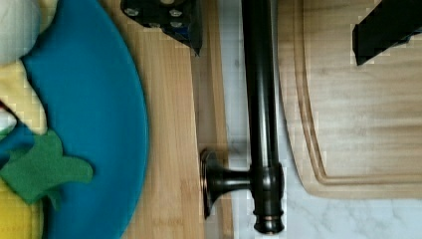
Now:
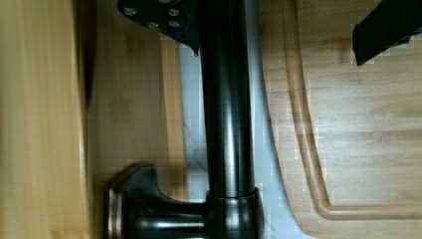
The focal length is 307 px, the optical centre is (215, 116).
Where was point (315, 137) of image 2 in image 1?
[315, 131]
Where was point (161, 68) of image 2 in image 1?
[213, 86]
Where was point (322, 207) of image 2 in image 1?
[321, 177]
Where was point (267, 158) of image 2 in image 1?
[283, 146]
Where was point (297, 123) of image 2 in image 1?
[303, 122]
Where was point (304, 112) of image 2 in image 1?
[308, 114]
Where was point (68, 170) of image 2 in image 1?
[189, 149]
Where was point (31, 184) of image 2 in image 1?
[169, 156]
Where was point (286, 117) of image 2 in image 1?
[296, 118]
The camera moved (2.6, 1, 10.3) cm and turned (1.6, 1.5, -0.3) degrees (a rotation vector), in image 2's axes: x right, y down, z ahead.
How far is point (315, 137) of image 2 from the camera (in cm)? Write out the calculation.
Same point in image 1: (315, 131)
Lens distortion: small
Corrected for the turn = (315, 131) rotated by (-1.6, -1.5, 0.3) degrees = (306, 140)
Disparity in x = 306 - 315 = -9 px, too small to triangulate
Depth by eye ~ 19.9 cm
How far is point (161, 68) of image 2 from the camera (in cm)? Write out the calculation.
Same point in image 1: (213, 86)
Lens distortion: small
Corrected for the turn = (213, 86) rotated by (-1.6, -1.5, 0.3) degrees = (205, 95)
Disparity in x = 205 - 161 = 44 px
Pixels from centre = 205 - 215 = -10 px
Depth = (focal length * move right - pixels from centre * move ahead) / disparity = (307 * 2.6 - (-10) * 10.3) / 44 = (798.2 - (-103)) / 44 = 901.2 / 44 = 20.5 cm
